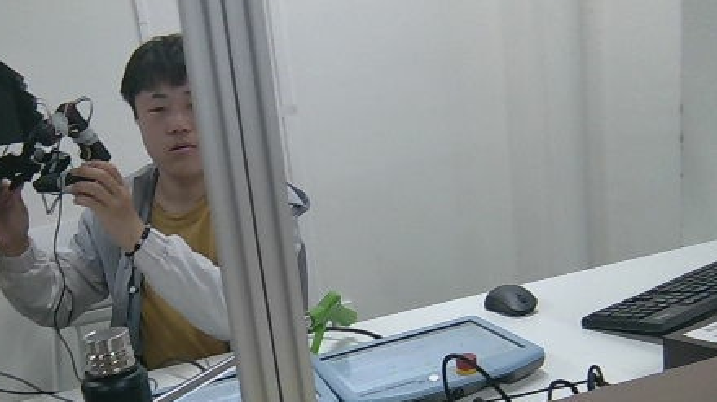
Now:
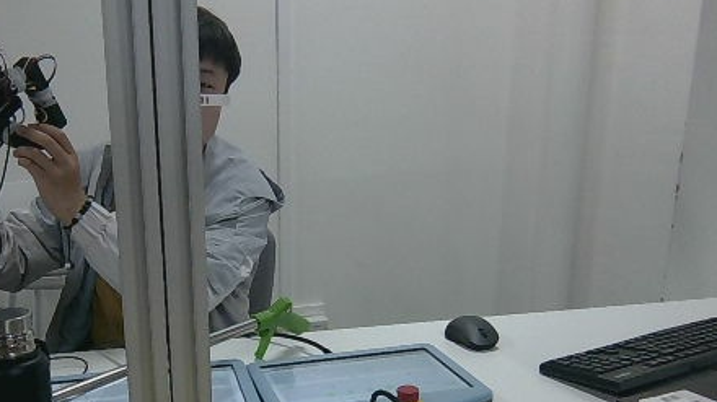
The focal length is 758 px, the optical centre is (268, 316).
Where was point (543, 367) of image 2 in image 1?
[585, 321]
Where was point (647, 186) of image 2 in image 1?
[651, 139]
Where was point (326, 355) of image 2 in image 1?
[377, 340]
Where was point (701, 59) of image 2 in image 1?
[684, 10]
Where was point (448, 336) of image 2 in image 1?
[488, 306]
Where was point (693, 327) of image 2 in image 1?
out of view
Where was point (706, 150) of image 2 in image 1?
[703, 96]
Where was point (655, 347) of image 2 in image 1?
[688, 287]
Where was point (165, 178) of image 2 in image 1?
[250, 189]
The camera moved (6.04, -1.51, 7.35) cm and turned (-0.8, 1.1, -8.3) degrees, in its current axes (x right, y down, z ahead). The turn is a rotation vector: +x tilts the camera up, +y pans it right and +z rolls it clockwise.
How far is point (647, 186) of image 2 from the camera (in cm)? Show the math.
In image 1: (651, 139)
Lens distortion: small
Without the rotation = (651, 139) rotated by (0.8, -1.1, 8.3) degrees = (656, 185)
Disparity in x = 656 − 647 = 9 px, too small to triangulate
Estimated depth ≈ 213.0 cm
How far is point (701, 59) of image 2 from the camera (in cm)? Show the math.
In image 1: (684, 10)
Lens distortion: small
Without the rotation = (684, 10) rotated by (0.8, -1.1, 8.3) degrees = (708, 63)
Disparity in x = 708 − 701 = 7 px, too small to triangulate
Estimated depth ≈ 195.7 cm
